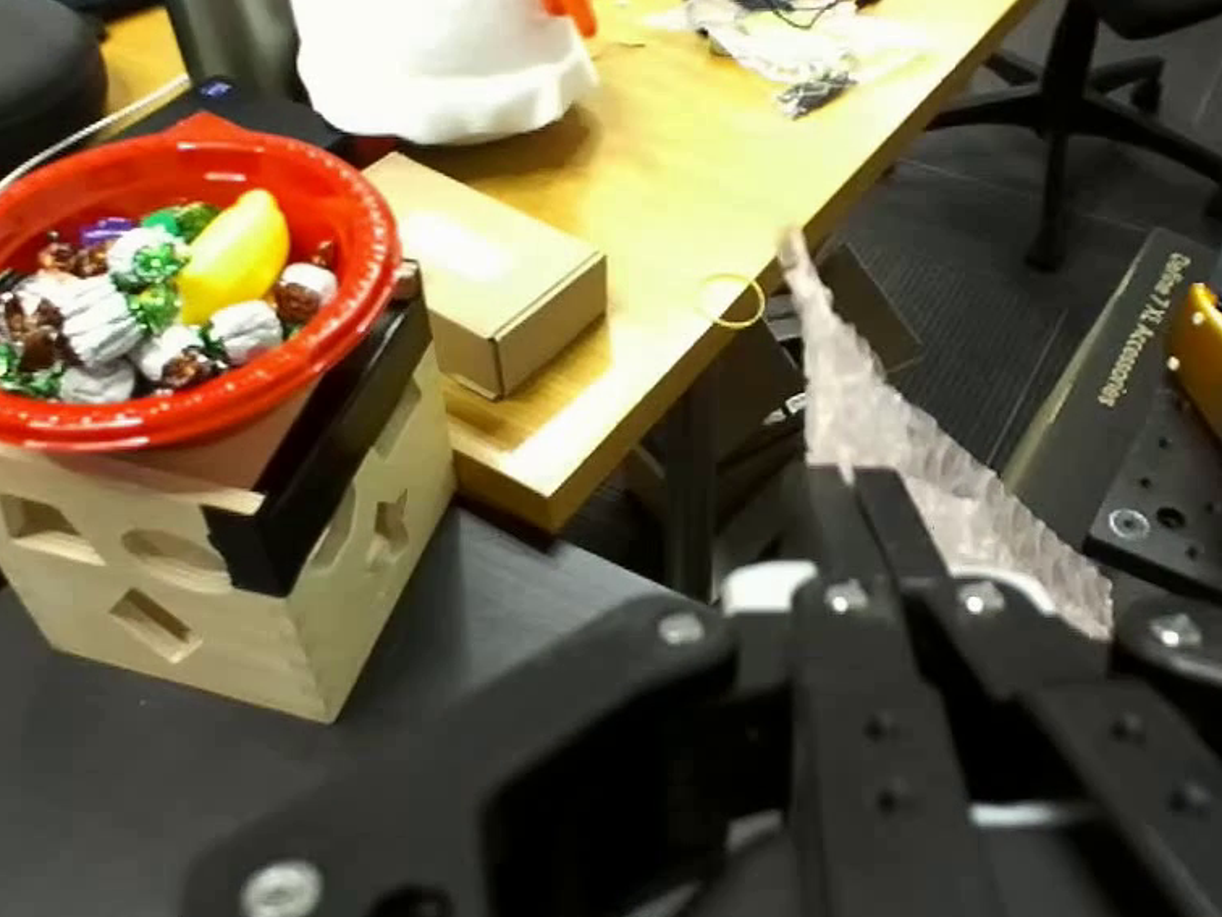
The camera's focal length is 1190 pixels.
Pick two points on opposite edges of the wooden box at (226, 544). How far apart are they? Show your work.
Actual span ≈ 19.0 cm
Endpoints: (19, 595), (451, 491)
Span in pixels = √((451 - 19)² + (595 - 491)²) = 444 px
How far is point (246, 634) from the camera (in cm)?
46.8
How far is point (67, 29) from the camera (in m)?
0.730
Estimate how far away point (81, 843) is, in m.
0.468
